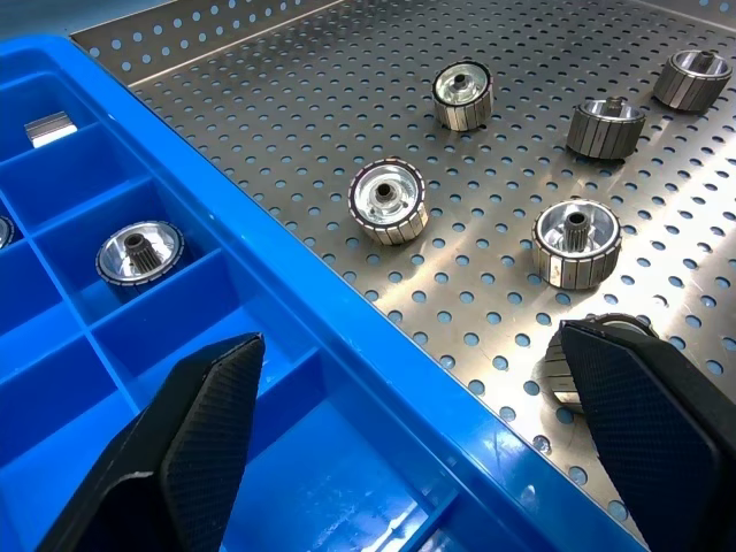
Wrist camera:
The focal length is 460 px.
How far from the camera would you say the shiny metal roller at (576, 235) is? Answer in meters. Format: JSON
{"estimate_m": 0.200}

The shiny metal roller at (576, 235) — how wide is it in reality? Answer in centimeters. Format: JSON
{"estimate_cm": 3.7}

